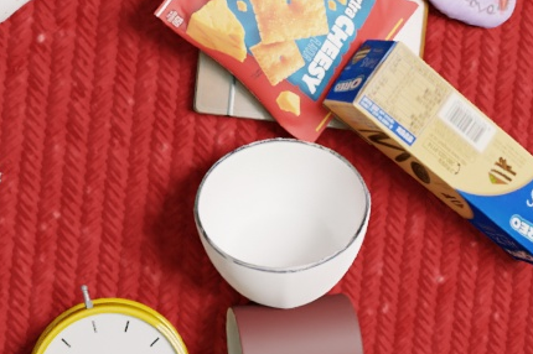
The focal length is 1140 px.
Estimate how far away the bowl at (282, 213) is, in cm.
76.9
